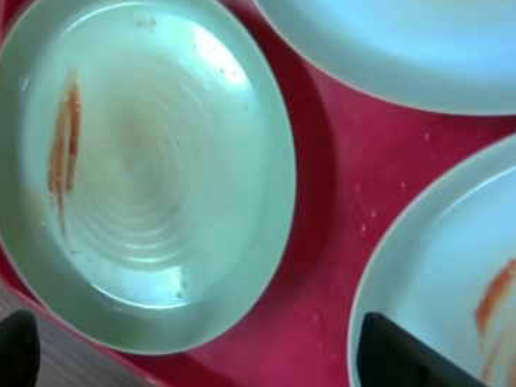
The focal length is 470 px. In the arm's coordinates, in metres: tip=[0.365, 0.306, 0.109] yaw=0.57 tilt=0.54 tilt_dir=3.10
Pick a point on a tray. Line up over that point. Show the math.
Tray: pixel (317, 195)
Where the gripper would land: (320, 214)
Gap right in the image ≈ -0.001 m
Gap up in the image ≈ 0.008 m
Image right, in the arm's axes = (cos(yaw), sin(yaw)) = (cos(0.57), sin(0.57)) = (0.842, 0.540)
Image up, in the arm's axes = (-sin(yaw), cos(yaw)) = (-0.540, 0.842)
Move = gap right * image right + gap up * image up = -0.001 * (0.842, 0.540) + 0.008 * (-0.540, 0.842) = (-0.005, 0.006) m
Target = tip + move = (0.365, 0.306) + (-0.005, 0.006) = (0.360, 0.312) m
Length of the move = sqrt((-0.005)^2 + 0.006^2) = 0.008 m
Already lined up (within 0.02 m)? 0.008 < 0.02, so yes
